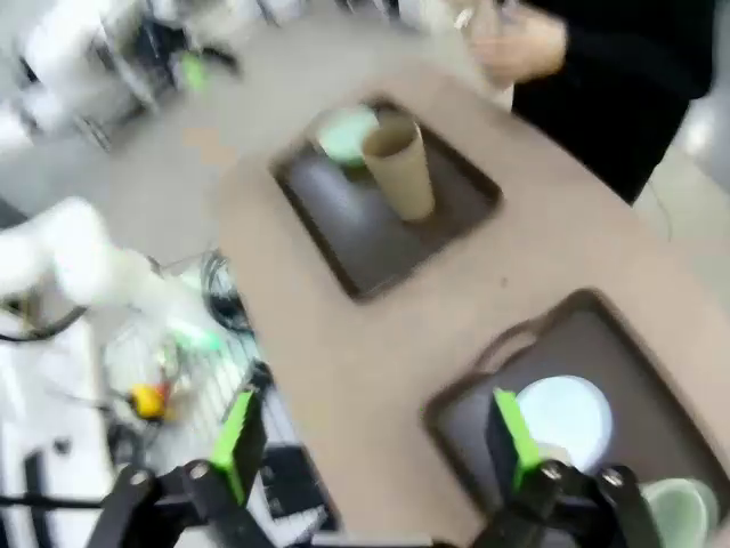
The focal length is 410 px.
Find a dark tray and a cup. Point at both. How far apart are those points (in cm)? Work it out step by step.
Dark tray: at (371, 250), depth ≈ 64.7 cm
Cup: at (402, 187), depth ≈ 56.4 cm
Gap across the image ≈ 9.2 cm
Depth gap = 64.7 - 56.4 = 8.3 cm
Straight-line distance = √(gap across the image² + depth gap²) = √(9.2² + 8.3²) = 12.4 cm
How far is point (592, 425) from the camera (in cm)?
39.5
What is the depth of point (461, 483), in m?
0.446
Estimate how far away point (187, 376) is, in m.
0.836
